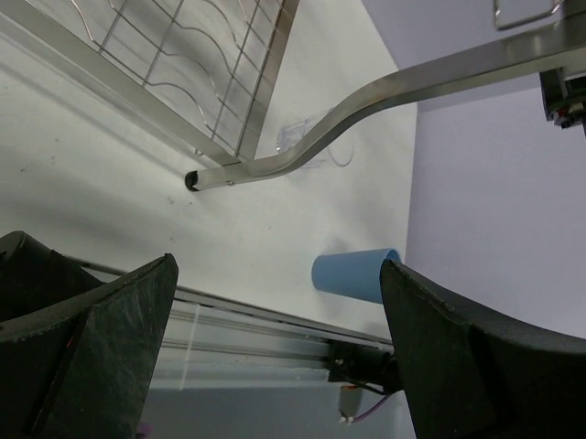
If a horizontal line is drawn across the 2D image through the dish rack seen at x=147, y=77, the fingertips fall below it.
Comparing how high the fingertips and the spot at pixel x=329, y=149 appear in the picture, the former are lower.
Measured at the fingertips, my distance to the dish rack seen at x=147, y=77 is 308 mm.
